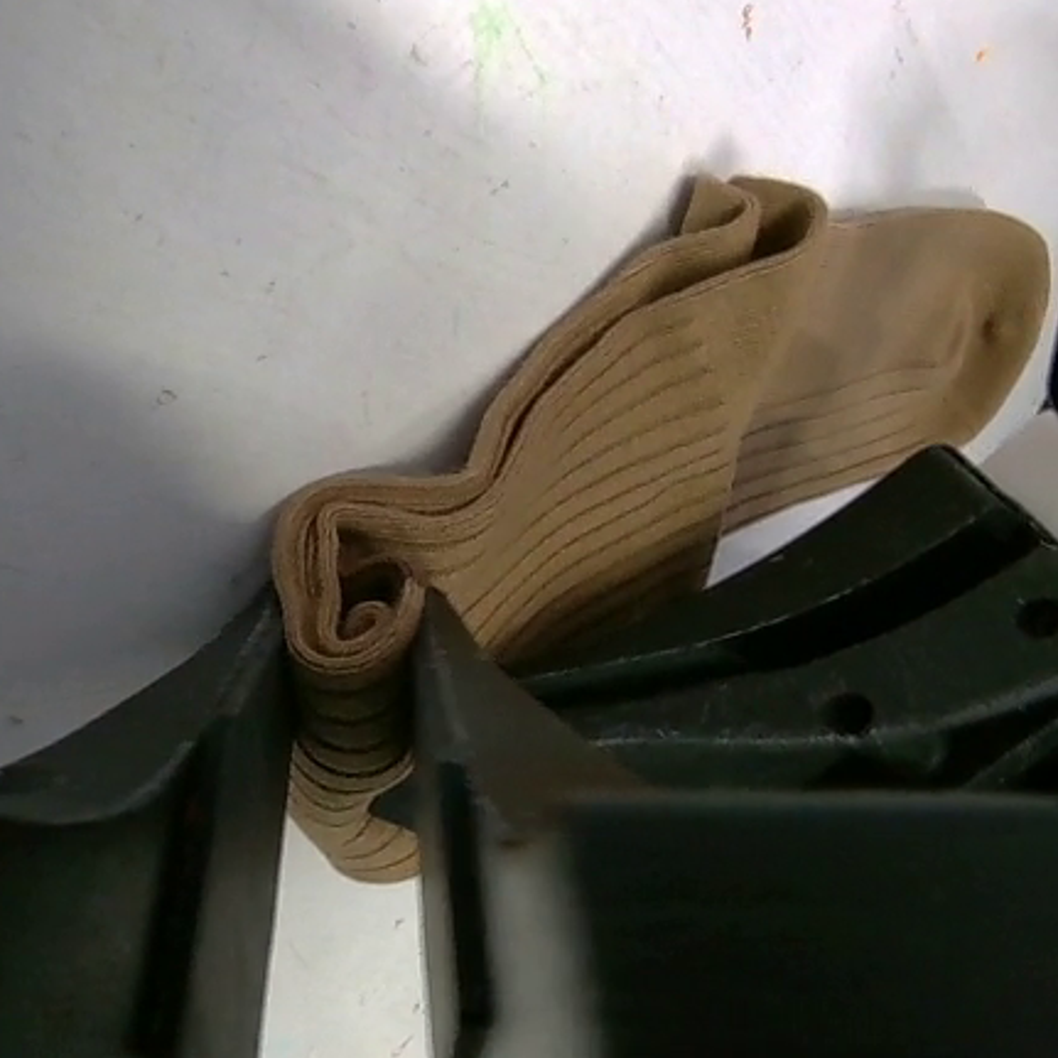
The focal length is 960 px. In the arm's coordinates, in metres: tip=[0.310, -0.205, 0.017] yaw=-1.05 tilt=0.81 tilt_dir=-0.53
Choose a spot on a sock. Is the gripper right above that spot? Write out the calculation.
Sock: pixel (779, 349)
Going straight down, the gripper lands at: (353, 604)
Offset right in the image ≈ 0.104 m
Offset up in the image ≈ 0.019 m
Image right, in the arm's axes = (cos(yaw), sin(yaw)) = (cos(-1.05), sin(-1.05)) = (0.498, -0.867)
Image up, in the arm's axes = (-sin(yaw), cos(yaw)) = (0.867, 0.498)
Move = offset right · image right + offset up · image up = 0.104 · (0.498, -0.867) + 0.019 · (0.867, 0.498) = (0.068, -0.081) m
Target = tip + move = (0.310, -0.205) + (0.068, -0.081) = (0.378, -0.286) m
Distance to move = √(0.068² + (-0.081)²) = 0.106 m
Lined up (within 0.02 m)? 0.106 ≥ 0.02, so no
